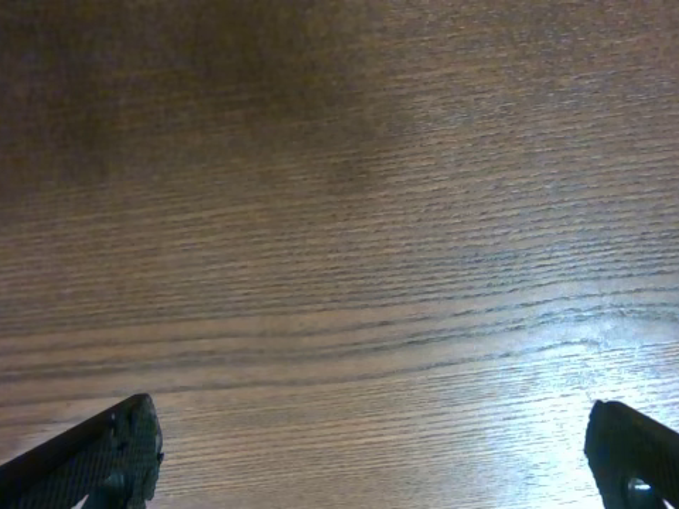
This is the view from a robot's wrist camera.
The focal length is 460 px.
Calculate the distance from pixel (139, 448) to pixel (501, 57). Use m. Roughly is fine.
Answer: It's about 0.15 m.
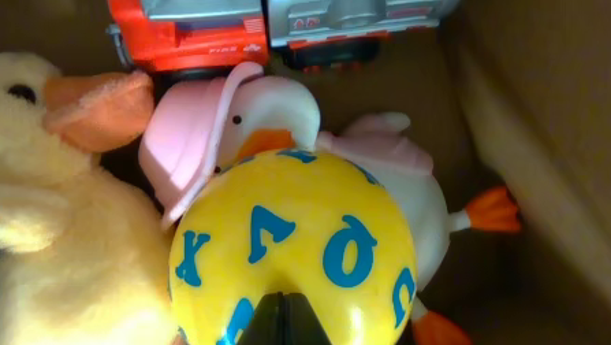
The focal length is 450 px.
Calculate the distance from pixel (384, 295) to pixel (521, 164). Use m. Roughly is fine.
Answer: It's about 0.08 m.
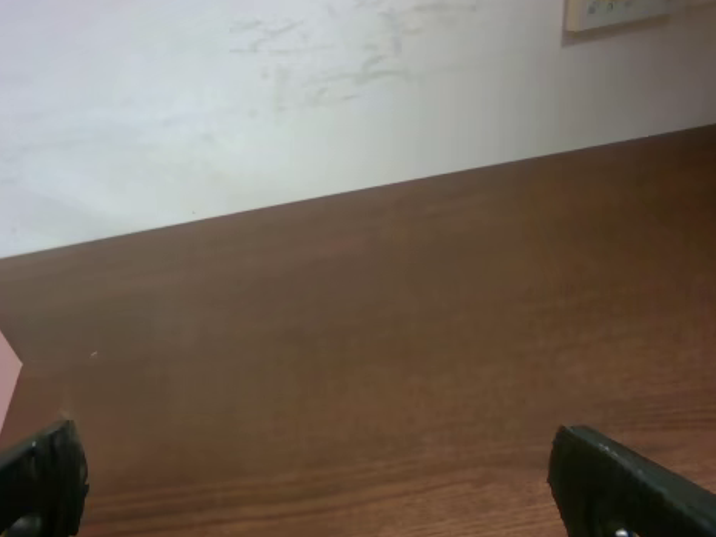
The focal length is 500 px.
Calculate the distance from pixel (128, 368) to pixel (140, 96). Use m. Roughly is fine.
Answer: It's about 0.31 m.
